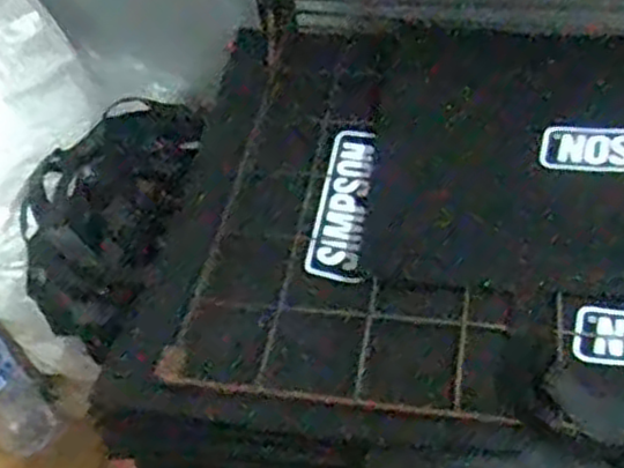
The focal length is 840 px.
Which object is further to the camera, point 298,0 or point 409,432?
point 298,0

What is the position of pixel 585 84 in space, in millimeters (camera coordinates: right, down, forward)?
(390, -213, 1186)

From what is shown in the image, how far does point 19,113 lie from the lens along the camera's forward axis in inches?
46.20

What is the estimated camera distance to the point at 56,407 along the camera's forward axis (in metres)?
1.238

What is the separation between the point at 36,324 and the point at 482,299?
0.664 meters

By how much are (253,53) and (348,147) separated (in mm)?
305

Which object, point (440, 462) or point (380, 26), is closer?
point (440, 462)

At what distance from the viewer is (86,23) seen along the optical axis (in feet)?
4.991

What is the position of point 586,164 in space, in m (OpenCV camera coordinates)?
(0.347, -0.088, 1.050)

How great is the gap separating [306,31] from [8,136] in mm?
455

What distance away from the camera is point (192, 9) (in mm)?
1403

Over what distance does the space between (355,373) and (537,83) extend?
0.567 metres

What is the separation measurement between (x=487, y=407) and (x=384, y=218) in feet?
1.000

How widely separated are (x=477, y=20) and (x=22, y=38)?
2.046 ft

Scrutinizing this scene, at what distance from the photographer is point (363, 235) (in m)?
1.014

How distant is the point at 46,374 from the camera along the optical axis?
1.243 m

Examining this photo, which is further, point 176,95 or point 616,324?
point 176,95

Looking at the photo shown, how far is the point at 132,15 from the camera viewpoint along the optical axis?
147.4 centimetres

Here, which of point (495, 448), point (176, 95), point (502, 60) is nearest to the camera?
point (495, 448)

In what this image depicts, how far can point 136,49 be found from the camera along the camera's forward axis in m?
1.525

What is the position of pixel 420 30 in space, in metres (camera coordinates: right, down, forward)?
(0.156, -0.293, 1.209)

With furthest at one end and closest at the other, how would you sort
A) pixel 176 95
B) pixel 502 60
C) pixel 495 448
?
pixel 176 95
pixel 502 60
pixel 495 448

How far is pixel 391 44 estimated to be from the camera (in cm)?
125.4
